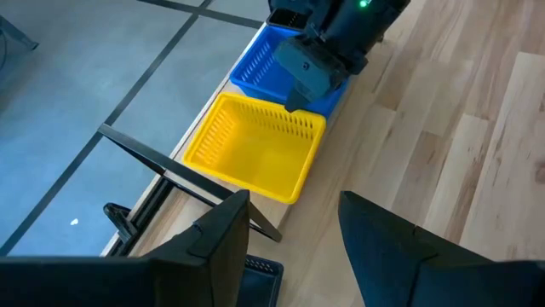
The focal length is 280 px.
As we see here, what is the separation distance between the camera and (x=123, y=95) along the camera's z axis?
181.5 centimetres

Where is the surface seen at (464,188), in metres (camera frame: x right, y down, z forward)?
(0.258, 0.044, 0.370)

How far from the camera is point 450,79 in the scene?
0.443 m

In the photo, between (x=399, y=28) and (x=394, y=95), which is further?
(x=399, y=28)

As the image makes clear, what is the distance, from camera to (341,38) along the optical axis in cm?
27.1

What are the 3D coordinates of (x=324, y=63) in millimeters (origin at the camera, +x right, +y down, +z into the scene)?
(50, -92, 273)

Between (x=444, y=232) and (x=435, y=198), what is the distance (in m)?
0.045

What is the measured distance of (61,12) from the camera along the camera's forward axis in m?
2.402

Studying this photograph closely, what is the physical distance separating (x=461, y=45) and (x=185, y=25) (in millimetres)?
1971

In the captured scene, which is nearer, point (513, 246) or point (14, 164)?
point (513, 246)

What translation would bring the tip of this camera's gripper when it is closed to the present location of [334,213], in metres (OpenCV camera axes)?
(0.075, 0.062, 0.282)

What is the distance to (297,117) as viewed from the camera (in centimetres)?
35.8

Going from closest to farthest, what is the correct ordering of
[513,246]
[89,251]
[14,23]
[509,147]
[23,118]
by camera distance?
1. [513,246]
2. [509,147]
3. [89,251]
4. [23,118]
5. [14,23]

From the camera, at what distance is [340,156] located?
425 millimetres

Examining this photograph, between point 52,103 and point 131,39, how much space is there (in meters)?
0.715

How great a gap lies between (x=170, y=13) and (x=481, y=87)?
2242mm

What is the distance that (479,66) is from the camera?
1.454 ft

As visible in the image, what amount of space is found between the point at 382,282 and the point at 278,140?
350 millimetres

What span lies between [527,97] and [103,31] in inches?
103.45

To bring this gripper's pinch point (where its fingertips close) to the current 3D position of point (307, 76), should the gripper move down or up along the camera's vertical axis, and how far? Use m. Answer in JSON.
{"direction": "up", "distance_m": 0.101}

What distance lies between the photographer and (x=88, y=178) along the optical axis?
5.224 feet

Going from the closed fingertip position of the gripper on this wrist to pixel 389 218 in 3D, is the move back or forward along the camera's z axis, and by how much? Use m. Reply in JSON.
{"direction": "back", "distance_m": 0.030}

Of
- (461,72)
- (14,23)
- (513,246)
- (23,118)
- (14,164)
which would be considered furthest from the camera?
(14,23)

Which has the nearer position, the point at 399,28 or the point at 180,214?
the point at 180,214

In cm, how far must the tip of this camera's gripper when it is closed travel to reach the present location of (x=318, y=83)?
19.8

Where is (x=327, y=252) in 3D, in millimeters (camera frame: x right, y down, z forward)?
(72, 130, 371)

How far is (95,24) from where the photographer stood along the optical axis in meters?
2.223
